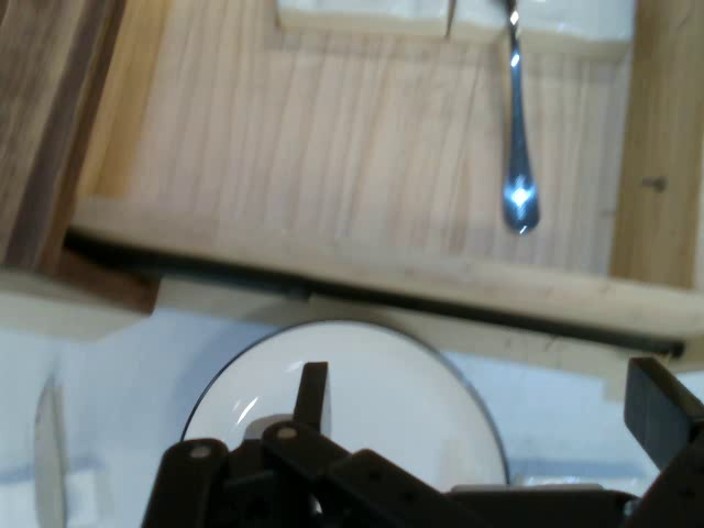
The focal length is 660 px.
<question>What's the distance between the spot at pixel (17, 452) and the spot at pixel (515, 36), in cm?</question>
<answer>39.1 centimetres</answer>
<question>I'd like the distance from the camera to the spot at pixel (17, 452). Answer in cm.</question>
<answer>40.7 centimetres</answer>
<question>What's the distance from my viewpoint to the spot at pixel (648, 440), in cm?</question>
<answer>15.5 centimetres</answer>
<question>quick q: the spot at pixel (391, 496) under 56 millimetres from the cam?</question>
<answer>no</answer>
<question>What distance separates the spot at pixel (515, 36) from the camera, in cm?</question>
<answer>40.1 centimetres</answer>
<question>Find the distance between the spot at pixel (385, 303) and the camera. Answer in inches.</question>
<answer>13.6 inches</answer>
